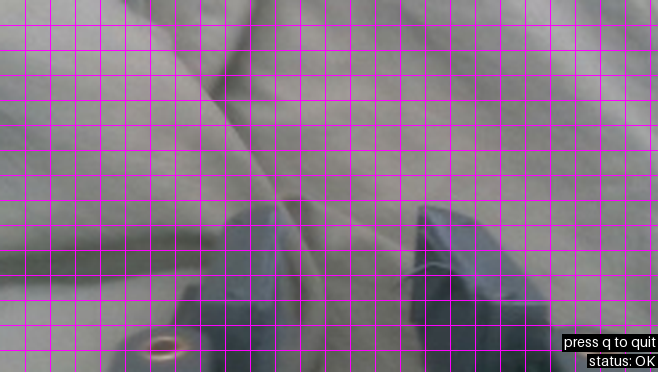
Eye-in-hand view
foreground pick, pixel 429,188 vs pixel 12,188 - Pixel 12,188.
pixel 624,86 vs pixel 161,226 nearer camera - Pixel 161,226.
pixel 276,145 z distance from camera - 196mm.
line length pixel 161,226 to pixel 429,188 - 94mm.
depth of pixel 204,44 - 195mm.
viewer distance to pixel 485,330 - 76mm.
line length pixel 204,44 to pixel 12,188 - 87mm.
